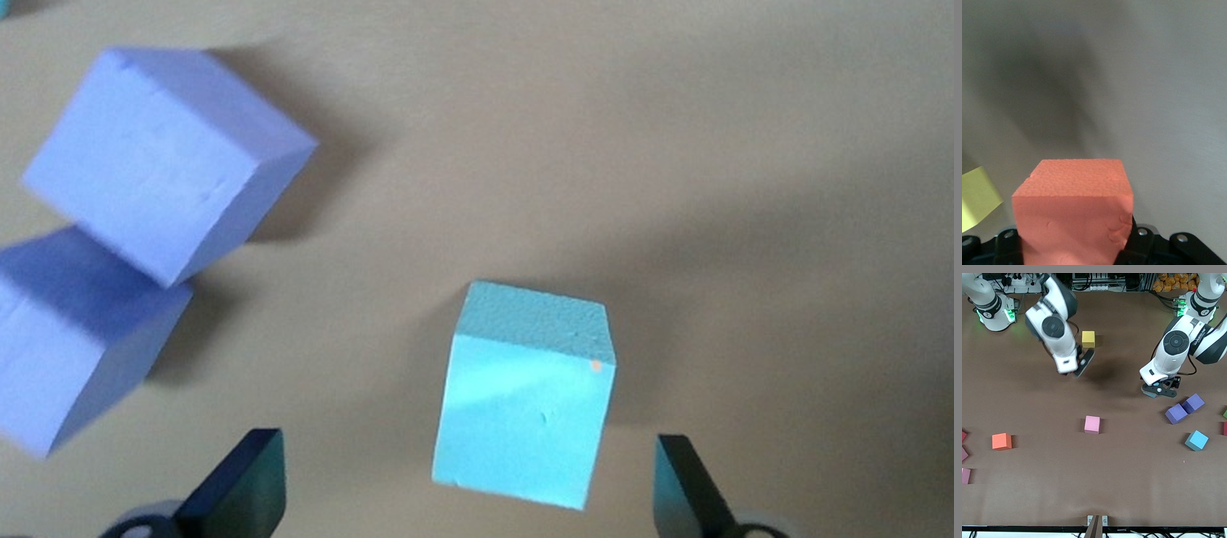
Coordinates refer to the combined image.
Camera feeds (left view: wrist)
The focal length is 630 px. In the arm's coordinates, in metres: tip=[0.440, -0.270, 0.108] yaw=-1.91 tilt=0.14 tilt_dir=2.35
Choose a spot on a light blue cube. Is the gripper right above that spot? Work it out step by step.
Light blue cube: at (522, 397)
Going straight down, the gripper lands at: (490, 368)
Offset right in the picture: about 0.011 m
Offset up in the picture: about -0.011 m
Picture right, in the arm's axes = (cos(yaw), sin(yaw)) = (cos(-1.91), sin(-1.91)) = (-0.333, -0.943)
Picture up, in the arm's axes = (-sin(yaw), cos(yaw)) = (0.943, -0.333)
Move = offset right * picture right + offset up * picture up = 0.011 * (-0.333, -0.943) + (-0.011) * (0.943, -0.333) = (-0.014, -0.007) m
Target = tip + move = (0.440, -0.270) + (-0.014, -0.007) = (0.426, -0.277) m
Distance to move = sqrt((-0.014)^2 + (-0.007)^2) = 0.016 m
Lined up (within 0.02 m)? 0.016 < 0.02, so yes
